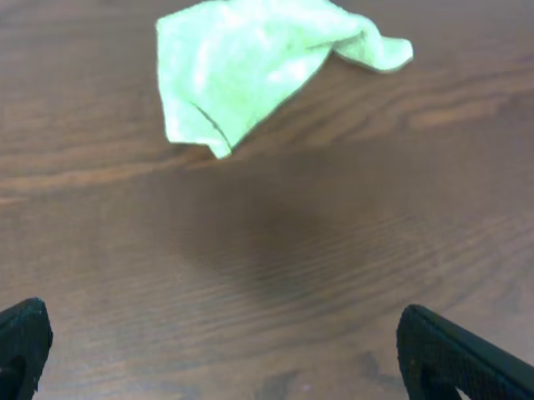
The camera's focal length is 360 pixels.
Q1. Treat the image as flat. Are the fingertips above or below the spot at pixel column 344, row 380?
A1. In the image, the fingertips are above the spot at pixel column 344, row 380.

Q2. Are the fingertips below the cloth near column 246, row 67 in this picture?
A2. Yes.

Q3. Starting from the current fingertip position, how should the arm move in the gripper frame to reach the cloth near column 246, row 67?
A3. Getting the fingertips onto the cloth near column 246, row 67 requires moving 2.2 cm to the right, 4.3 cm up and 28.1 cm forward.

